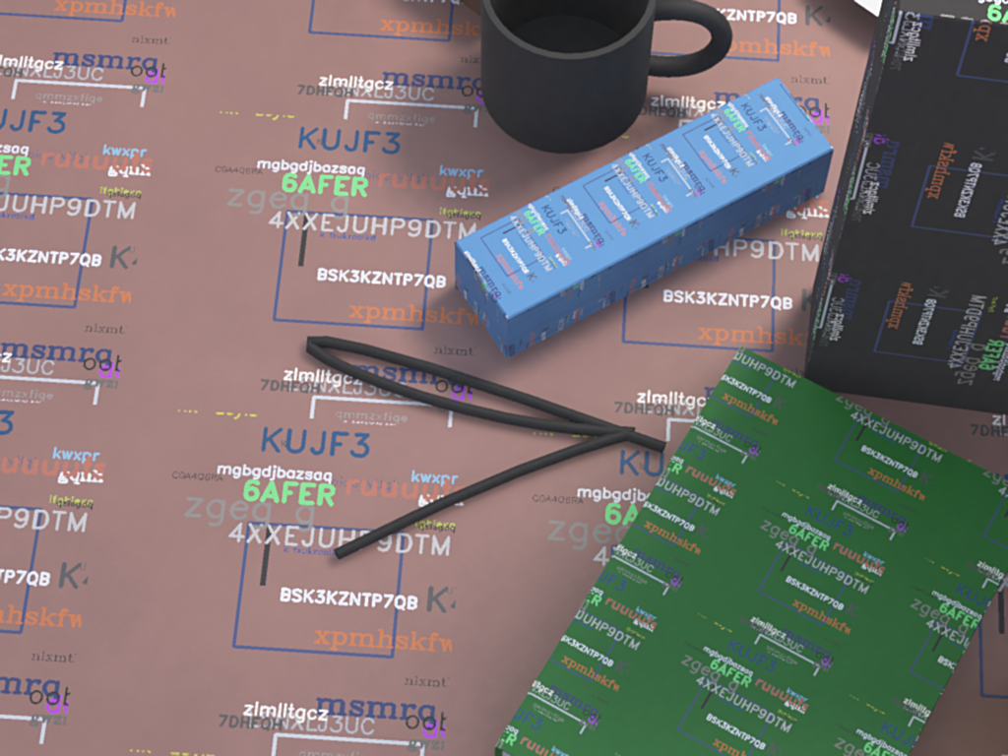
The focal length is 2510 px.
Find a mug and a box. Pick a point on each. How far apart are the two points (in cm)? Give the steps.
Mug: at (586, 83), depth: about 112.6 cm
Box: at (641, 217), depth: about 111.6 cm
Difference in the image plane: about 6.5 cm
Depth difference = 112.6 - 111.6 = 1.0 cm
Distance = sqrt(difference in the image plane^2 + depth difference^2) = sqrt(6.5^2 + 1.0^2) = 6.6 cm
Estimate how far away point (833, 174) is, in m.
1.173
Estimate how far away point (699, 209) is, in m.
1.119
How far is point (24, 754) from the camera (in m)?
1.039
